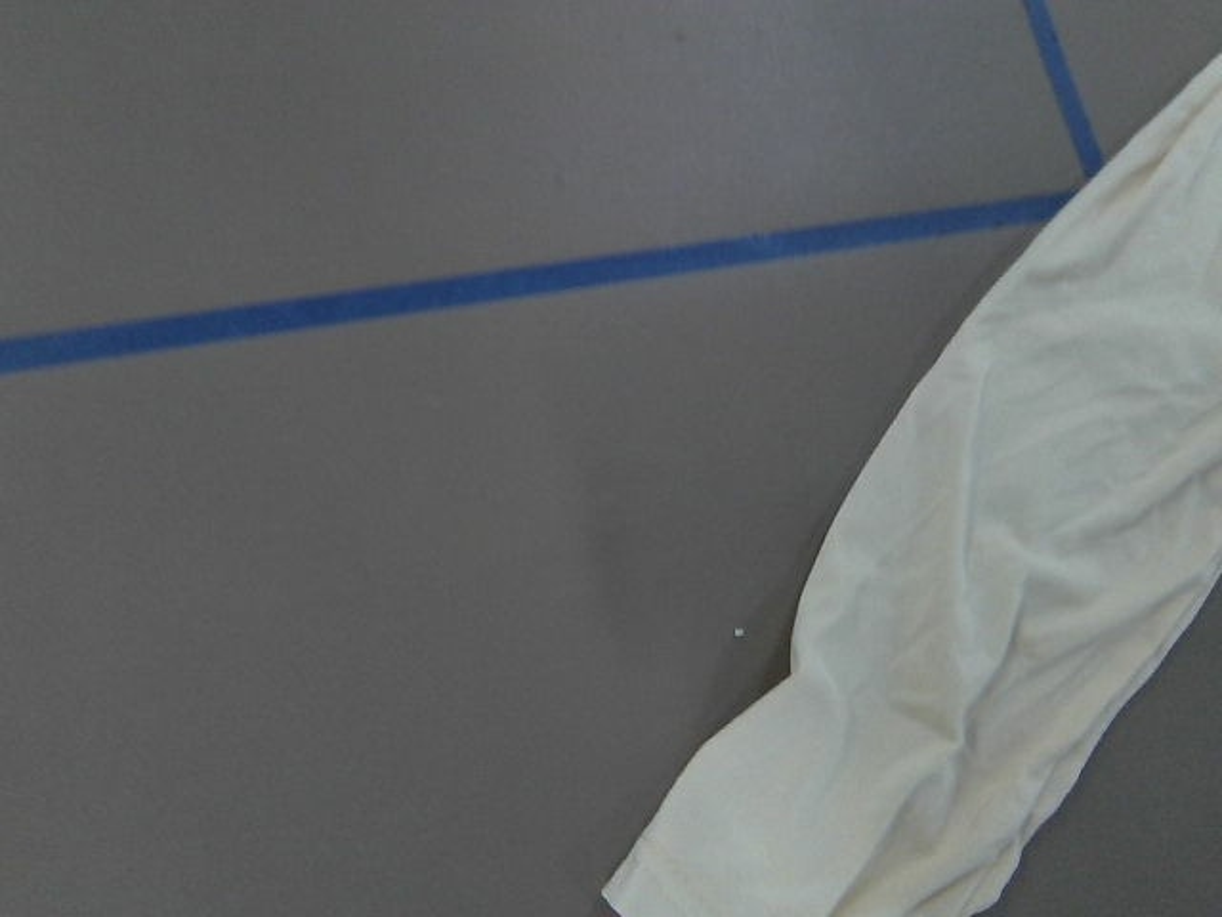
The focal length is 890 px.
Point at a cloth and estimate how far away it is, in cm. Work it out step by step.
Position in the image: (1020, 554)
Endpoints: (873, 454), (1167, 650)
Span in pixels = sqrt((1167 - 873)^2 + (650 - 454)^2) = 353 px
Actual span: about 11.1 cm
Depth = focal length * actual span / span in pixels = 890 * 11.1 / 353 = 28.0 cm
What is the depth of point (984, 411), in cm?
28.4
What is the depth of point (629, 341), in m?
0.27
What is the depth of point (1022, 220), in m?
0.31
